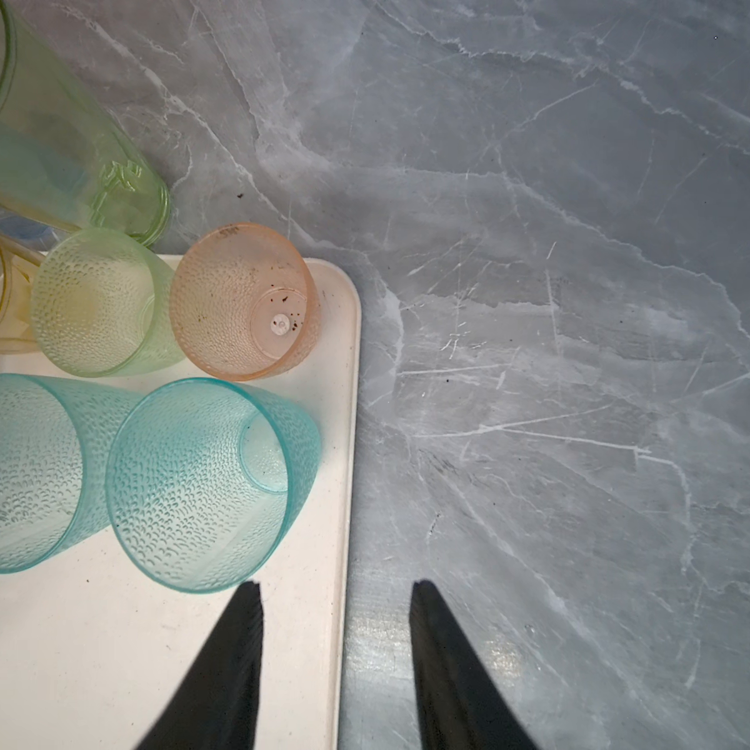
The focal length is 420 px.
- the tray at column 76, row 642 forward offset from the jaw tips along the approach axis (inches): 4.7
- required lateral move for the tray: left
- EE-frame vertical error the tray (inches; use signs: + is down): 8.1
